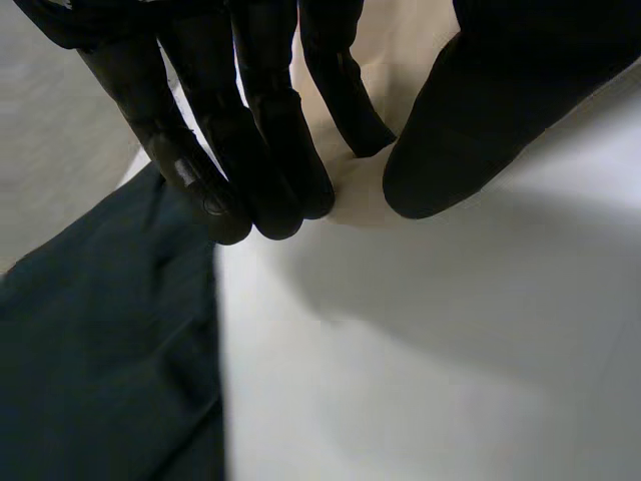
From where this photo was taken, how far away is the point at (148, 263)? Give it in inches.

Maybe 9.7 in.

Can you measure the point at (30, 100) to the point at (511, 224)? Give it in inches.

That's roughly 20.5 in.

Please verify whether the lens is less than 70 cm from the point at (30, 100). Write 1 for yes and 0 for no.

1

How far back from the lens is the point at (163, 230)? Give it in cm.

About 26.1 cm.

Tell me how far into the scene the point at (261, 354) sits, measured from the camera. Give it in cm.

The camera is 17.6 cm from the point at (261, 354).

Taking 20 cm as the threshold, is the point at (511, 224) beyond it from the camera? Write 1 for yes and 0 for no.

0

